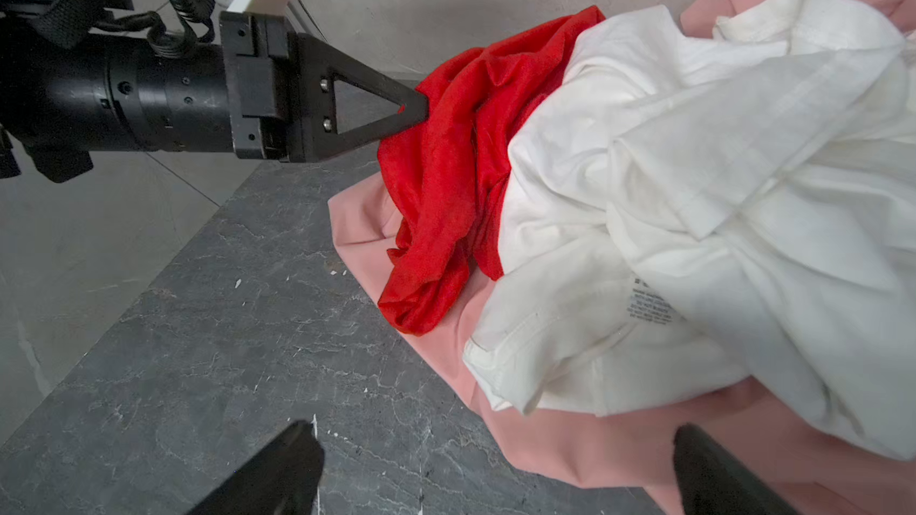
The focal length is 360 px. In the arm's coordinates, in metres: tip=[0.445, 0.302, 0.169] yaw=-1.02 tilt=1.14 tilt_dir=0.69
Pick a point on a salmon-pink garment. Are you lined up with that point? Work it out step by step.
Salmon-pink garment: at (595, 454)
Where the gripper would land if it went straight down: (559, 481)
Gap right in the image ≈ 0.020 m
Gap up in the image ≈ 0.010 m
Image right, in the arm's axes = (cos(yaw), sin(yaw)) = (cos(-1.02), sin(-1.02)) = (0.523, -0.852)
Image up, in the arm's axes = (-sin(yaw), cos(yaw)) = (0.852, 0.523)
Move = gap right × image right + gap up × image up = 0.020 × (0.523, -0.852) + 0.010 × (0.852, 0.523) = (0.019, -0.012) m
Goal = tip + move = (0.445, 0.302) + (0.019, -0.012) = (0.464, 0.290) m
Length of the move = √(0.019² + (-0.012)²) = 0.022 m
Lined up (within 0.02 m)? 0.022 ≥ 0.02, so no
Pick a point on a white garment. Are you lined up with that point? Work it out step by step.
White garment: at (793, 165)
Where the gripper would land if it went straight down: (559, 481)
Gap right in the image ≈ 0.121 m
Gap up in the image ≈ 0.094 m
Image right, in the arm's axes = (cos(yaw), sin(yaw)) = (cos(-1.02), sin(-1.02)) = (0.523, -0.852)
Image up, in the arm's axes = (-sin(yaw), cos(yaw)) = (0.852, 0.523)
Move = gap right × image right + gap up × image up = 0.121 × (0.523, -0.852) + 0.094 × (0.852, 0.523) = (0.143, -0.054) m
Goal = tip + move = (0.445, 0.302) + (0.143, -0.054) = (0.588, 0.248) m
Length of the move = √(0.143² + (-0.054)²) = 0.153 m
Lined up (within 0.02 m)? 0.153 ≥ 0.02, so no
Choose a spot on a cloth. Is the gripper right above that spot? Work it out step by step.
Cloth: at (444, 160)
Where the gripper would land if it went straight down: (559, 481)
Gap right in the image ≈ -0.042 m
Gap up in the image ≈ 0.151 m
Image right, in the arm's axes = (cos(yaw), sin(yaw)) = (cos(-1.02), sin(-1.02)) = (0.523, -0.852)
Image up, in the arm's axes = (-sin(yaw), cos(yaw)) = (0.852, 0.523)
Move = gap right × image right + gap up × image up = -0.042 × (0.523, -0.852) + 0.151 × (0.852, 0.523) = (0.107, 0.115) m
Goal = tip + move = (0.445, 0.302) + (0.107, 0.115) = (0.552, 0.417) m
Length of the move = √(0.107² + 0.115²) = 0.157 m
Lined up (within 0.02 m)? 0.157 ≥ 0.02, so no
